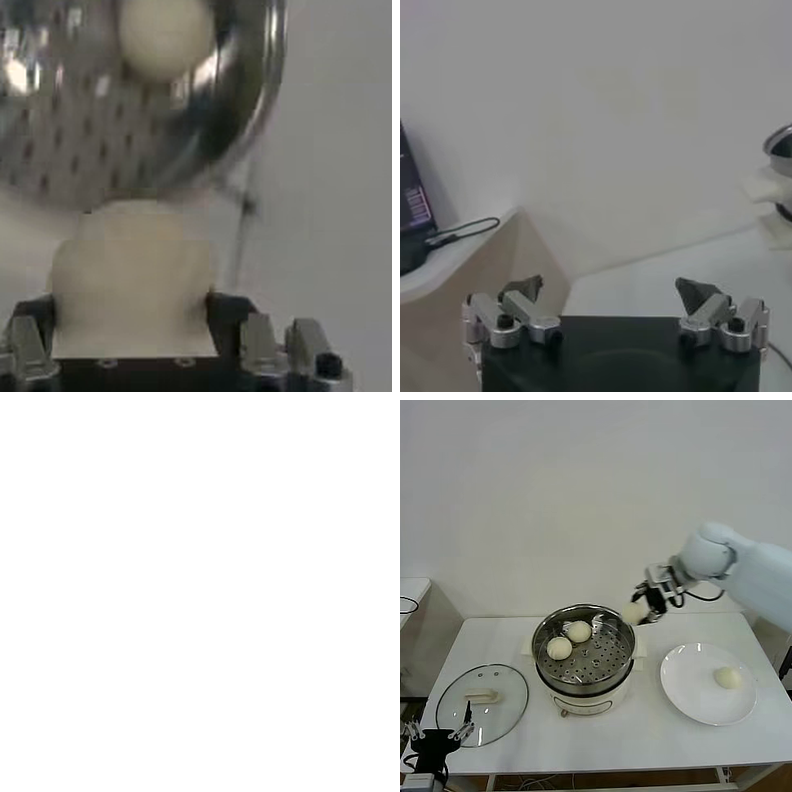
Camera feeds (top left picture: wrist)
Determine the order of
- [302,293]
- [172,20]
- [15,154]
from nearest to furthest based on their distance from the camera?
1. [15,154]
2. [172,20]
3. [302,293]

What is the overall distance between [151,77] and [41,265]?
0.553 feet

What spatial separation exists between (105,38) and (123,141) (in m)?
0.077

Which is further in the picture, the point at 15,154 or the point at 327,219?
the point at 327,219

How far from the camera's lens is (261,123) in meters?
0.376

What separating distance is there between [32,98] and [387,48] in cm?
41.8

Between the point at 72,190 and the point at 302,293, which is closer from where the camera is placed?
the point at 72,190

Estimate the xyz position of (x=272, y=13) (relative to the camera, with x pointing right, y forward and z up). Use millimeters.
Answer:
(54, 404, 133)

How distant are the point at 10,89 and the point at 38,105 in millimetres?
22

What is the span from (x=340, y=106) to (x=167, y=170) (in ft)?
0.945

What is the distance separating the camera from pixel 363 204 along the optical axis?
0.582 m

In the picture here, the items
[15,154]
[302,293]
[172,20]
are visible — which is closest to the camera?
[15,154]

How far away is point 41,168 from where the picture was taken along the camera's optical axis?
35.2cm

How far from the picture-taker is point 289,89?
0.660 metres

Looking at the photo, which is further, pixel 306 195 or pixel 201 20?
pixel 306 195

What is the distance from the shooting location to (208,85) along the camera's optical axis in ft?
1.357

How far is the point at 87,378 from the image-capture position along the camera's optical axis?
0.153 meters

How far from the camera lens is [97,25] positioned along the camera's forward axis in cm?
38.3

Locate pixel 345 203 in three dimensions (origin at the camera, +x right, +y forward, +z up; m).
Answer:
(0.150, 0.583, -0.007)

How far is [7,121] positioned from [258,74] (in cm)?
18.0

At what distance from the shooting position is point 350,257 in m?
0.566

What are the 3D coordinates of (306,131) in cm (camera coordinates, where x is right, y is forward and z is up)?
(12.0, 62.6, 7.2)

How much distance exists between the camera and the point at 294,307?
55.6 centimetres
